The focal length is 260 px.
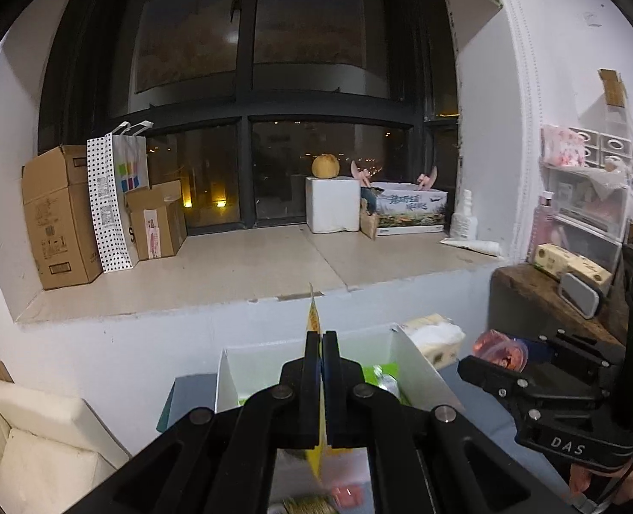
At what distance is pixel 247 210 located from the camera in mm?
959

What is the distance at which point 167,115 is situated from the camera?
2.424 feet

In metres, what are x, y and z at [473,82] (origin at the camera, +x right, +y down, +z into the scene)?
(0.538, -0.619, 0.644)

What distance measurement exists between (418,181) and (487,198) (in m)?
0.275

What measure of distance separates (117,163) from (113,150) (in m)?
0.058

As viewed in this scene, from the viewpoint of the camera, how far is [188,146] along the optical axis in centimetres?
83.5

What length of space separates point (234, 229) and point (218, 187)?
0.573 ft

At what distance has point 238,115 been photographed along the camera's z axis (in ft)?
2.663

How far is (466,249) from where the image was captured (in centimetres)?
75.4

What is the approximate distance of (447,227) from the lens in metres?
0.930

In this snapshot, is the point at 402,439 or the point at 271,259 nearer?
the point at 402,439

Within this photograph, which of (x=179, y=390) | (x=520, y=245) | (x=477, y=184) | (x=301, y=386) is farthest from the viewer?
(x=477, y=184)

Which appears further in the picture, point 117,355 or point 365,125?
point 365,125

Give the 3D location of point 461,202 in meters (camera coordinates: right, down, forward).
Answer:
(0.502, -0.194, 0.804)

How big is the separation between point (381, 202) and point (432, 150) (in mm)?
453

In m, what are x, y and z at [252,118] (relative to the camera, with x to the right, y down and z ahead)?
(-0.231, -0.504, 0.843)

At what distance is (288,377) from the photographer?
9.1 cm

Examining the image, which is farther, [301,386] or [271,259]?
[271,259]

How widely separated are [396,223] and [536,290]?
1.663 ft

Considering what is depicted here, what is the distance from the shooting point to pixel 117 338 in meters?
0.424

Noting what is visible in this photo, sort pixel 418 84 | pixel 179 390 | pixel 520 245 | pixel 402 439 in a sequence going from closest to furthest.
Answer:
pixel 402 439
pixel 179 390
pixel 520 245
pixel 418 84

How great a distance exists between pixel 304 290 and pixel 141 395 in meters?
0.498

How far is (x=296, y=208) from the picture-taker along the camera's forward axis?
103.1cm
